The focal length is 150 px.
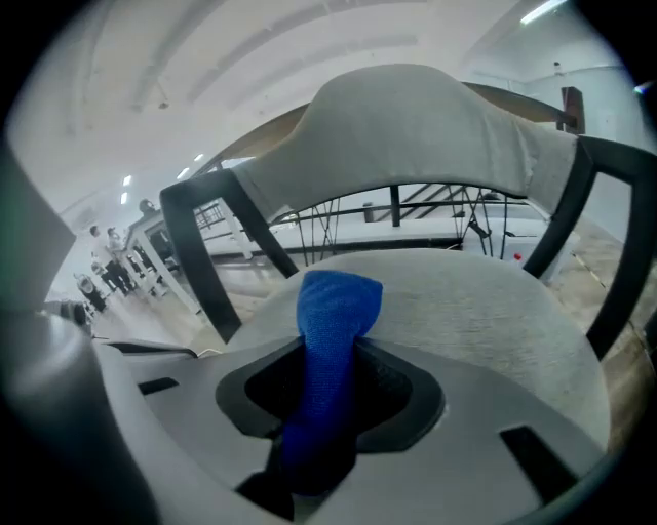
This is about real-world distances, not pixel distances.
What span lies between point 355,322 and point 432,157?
1.036ft

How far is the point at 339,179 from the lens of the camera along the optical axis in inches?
11.22

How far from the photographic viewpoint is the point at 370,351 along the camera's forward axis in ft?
0.244

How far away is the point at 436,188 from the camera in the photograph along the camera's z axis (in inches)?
71.77

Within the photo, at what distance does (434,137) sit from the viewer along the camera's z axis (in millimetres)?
203

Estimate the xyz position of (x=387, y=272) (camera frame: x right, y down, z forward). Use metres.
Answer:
(0.078, 0.013, 0.210)

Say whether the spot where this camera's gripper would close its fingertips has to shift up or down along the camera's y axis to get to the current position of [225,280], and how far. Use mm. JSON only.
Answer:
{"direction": "down", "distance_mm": 102}

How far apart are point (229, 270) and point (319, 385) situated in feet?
5.444

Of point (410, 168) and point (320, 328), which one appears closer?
point (320, 328)

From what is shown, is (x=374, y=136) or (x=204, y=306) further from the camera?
(x=374, y=136)

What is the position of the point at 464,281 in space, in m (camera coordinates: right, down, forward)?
(0.163, 0.022, 0.157)

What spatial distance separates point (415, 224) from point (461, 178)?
2.974 feet

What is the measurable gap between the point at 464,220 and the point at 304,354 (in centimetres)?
108.2

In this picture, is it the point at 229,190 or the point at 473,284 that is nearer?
the point at 473,284

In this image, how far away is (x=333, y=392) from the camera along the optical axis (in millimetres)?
74

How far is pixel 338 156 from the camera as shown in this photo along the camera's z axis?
264mm

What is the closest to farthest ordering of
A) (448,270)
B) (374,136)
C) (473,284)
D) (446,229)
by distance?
(473,284), (448,270), (374,136), (446,229)

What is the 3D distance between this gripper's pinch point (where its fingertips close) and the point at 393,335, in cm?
6.8

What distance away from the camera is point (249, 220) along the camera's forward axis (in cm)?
22.2

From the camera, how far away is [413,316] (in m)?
0.140

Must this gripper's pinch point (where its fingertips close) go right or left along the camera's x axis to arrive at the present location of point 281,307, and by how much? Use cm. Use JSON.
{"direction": "left", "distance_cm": 5.9}

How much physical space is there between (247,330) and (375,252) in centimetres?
23.1

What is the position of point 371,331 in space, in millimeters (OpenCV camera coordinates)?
(37, 65, 137)

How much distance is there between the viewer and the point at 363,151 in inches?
10.17

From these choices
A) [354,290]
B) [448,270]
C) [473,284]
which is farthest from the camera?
[448,270]

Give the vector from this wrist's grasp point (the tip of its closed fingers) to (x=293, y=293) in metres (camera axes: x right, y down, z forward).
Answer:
(-0.048, -0.009, 0.109)

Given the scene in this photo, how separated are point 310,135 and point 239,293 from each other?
3.638 ft
